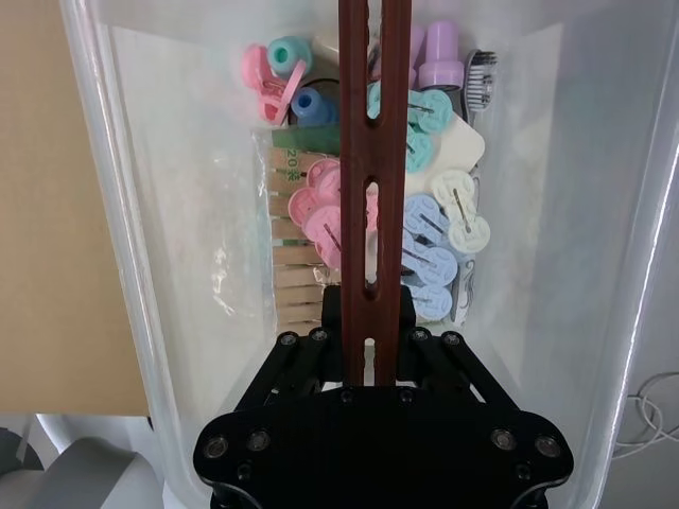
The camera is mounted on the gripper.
- pixel [288, 456] camera distance (cm): 10.5
- spatial distance pixel [475, 148] to pixel [285, 55] (cm): 13.4
- which nearer pixel [285, 55] vs pixel [41, 295]: pixel [285, 55]
- camera-nearest of pixel [475, 148] and pixel [357, 411]: pixel [357, 411]
